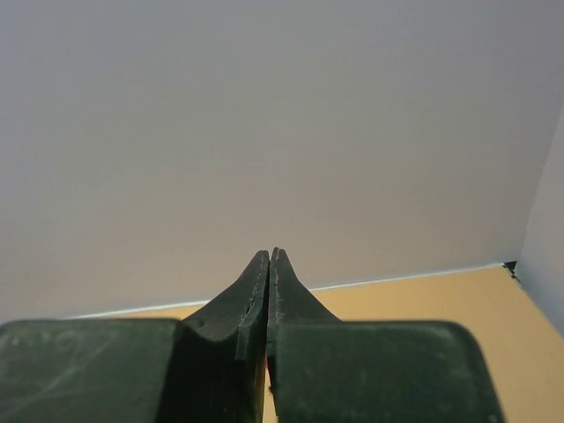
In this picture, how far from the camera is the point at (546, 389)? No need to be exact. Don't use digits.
Forty-eight centimetres.

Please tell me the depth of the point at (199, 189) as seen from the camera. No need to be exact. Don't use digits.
Fifty-seven centimetres.

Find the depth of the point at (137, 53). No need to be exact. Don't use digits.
Forty-five centimetres.

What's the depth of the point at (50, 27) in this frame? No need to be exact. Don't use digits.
Forty-three centimetres.

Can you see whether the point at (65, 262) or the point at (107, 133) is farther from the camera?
The point at (65, 262).

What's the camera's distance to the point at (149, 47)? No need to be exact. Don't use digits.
Forty-four centimetres.

